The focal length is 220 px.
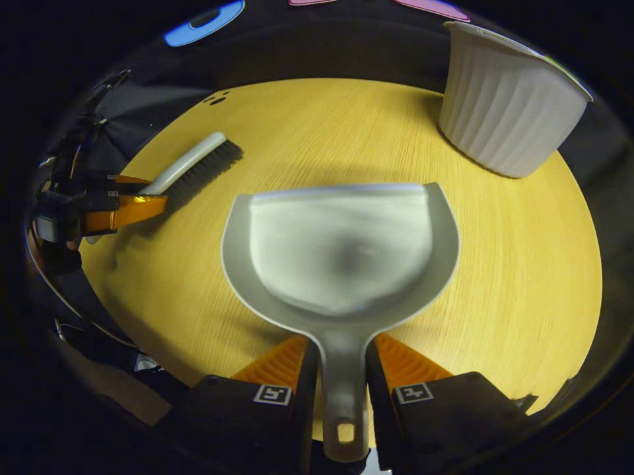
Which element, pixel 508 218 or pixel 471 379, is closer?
pixel 471 379

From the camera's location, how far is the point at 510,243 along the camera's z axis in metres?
0.16

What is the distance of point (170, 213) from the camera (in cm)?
24.6

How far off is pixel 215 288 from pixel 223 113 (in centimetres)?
40.4

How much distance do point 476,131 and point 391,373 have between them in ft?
0.92

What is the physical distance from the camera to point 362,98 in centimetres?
29.8

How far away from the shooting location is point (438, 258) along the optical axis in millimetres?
149

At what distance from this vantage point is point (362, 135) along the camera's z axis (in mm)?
251

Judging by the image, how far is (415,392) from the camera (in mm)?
56

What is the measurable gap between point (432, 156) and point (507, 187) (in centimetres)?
11.8

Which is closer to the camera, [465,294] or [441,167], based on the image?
[465,294]

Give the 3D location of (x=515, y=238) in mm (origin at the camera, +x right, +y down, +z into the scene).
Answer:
(224, -1, 161)

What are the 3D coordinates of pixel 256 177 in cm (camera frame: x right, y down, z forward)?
(-7.5, -8.3, 24.3)

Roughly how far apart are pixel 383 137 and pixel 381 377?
29.1 centimetres

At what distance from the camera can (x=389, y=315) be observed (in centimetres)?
13.8

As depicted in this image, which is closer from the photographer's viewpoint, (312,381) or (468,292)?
(312,381)

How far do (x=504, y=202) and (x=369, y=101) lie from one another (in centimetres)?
28.8

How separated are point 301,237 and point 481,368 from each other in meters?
0.23

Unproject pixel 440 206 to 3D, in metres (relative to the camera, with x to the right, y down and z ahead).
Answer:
(0.105, -0.031, 0.157)

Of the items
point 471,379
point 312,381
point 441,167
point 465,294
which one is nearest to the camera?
point 471,379

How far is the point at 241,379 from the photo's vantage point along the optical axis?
0.08 meters

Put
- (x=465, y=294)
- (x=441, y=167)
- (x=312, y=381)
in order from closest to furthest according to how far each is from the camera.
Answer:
1. (x=312, y=381)
2. (x=465, y=294)
3. (x=441, y=167)

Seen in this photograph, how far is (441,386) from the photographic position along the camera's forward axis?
0.178 feet
